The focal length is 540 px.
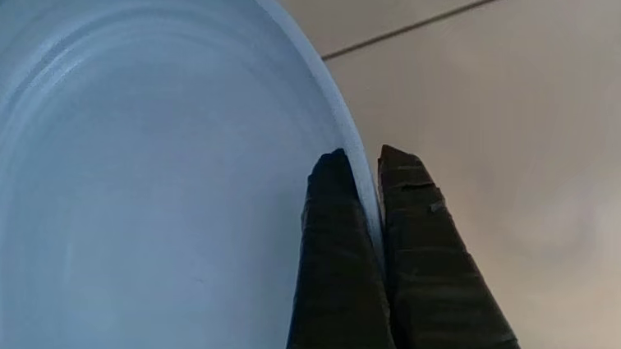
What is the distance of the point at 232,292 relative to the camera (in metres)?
0.18

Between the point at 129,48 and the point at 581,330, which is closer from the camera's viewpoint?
the point at 129,48

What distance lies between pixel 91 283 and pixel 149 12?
0.331ft

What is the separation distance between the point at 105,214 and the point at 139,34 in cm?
6.6

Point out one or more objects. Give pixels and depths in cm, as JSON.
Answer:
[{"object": "light-blue plate", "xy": [117, 218], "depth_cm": 19.8}]

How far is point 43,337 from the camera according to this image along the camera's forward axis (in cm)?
20.5

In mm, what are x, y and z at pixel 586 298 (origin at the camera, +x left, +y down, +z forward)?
(-136, 61, 256)

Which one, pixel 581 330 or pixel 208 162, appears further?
pixel 581 330

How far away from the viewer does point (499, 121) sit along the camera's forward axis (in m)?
0.27

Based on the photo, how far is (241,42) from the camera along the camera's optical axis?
0.17 metres

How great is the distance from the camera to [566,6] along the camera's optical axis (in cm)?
24.0

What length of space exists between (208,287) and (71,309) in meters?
0.06

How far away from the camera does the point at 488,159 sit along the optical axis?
281mm

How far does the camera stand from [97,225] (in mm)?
201

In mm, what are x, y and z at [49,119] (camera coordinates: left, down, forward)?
(97, -20, 203)

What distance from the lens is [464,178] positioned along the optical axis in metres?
0.29

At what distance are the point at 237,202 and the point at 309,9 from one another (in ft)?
0.69
